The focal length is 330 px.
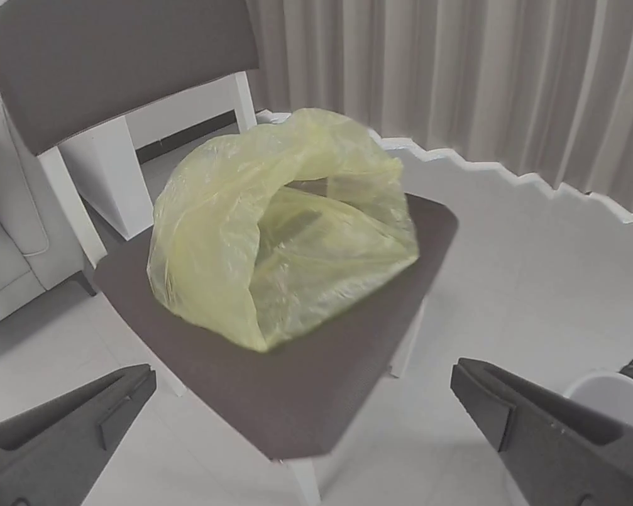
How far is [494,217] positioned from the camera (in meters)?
1.151

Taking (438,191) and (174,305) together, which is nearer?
(174,305)

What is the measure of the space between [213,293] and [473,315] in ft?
2.547

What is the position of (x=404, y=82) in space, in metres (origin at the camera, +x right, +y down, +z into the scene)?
(0.440, -0.811, 1.423)

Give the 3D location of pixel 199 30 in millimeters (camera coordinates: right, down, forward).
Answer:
(-166, -316, 382)

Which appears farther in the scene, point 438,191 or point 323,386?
point 438,191

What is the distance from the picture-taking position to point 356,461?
1.946 ft

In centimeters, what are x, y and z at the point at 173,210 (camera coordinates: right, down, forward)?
(-13.2, -3.7, 28.3)

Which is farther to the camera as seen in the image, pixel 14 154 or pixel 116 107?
pixel 14 154

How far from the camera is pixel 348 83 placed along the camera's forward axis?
1.545 metres

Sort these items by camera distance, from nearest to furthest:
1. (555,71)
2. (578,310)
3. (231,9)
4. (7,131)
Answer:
(231,9) → (7,131) → (578,310) → (555,71)

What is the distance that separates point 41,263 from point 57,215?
0.139 metres

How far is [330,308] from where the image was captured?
305mm

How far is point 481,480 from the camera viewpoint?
0.540 metres

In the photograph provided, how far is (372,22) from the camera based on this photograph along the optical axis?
1.323m

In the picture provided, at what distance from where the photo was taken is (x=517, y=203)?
47.66 inches

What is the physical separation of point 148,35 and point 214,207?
0.908 feet

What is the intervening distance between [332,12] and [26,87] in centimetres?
157.4

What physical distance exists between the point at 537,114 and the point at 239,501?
157.5 cm

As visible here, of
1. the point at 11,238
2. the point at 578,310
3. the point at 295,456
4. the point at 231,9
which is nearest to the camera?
the point at 295,456

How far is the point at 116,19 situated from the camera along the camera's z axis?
287 millimetres

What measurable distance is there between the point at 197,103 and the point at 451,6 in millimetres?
1430

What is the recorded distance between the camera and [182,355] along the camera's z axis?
0.954 ft
